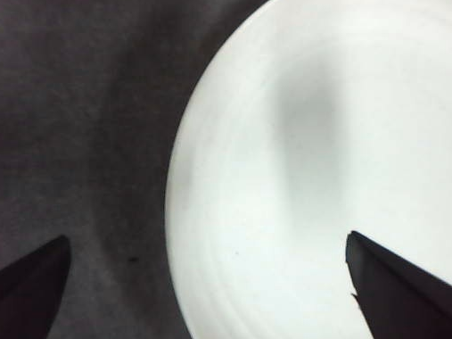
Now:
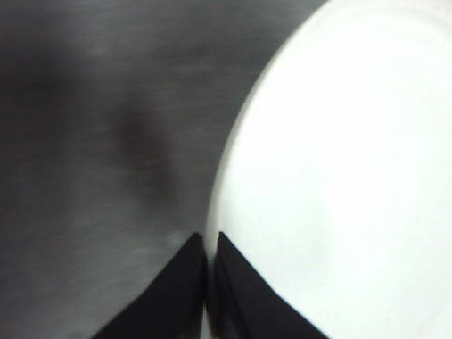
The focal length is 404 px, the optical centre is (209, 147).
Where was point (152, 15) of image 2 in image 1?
out of view
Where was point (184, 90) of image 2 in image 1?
out of view
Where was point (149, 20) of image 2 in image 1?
out of view
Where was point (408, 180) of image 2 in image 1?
out of view
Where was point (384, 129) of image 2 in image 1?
out of view
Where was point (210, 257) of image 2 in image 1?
on the gripper
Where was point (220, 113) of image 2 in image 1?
out of view
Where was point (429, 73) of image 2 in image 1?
out of view
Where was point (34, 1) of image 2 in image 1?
out of view
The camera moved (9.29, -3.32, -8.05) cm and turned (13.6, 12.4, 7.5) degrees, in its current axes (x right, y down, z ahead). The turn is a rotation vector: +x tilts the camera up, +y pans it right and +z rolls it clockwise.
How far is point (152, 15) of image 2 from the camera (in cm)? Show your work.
In image 1: out of view, so can't triangulate
Estimated depth ≈ 33.9 cm
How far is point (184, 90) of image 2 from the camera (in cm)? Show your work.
In image 1: out of view, so can't triangulate
Estimated depth ≈ 33.0 cm
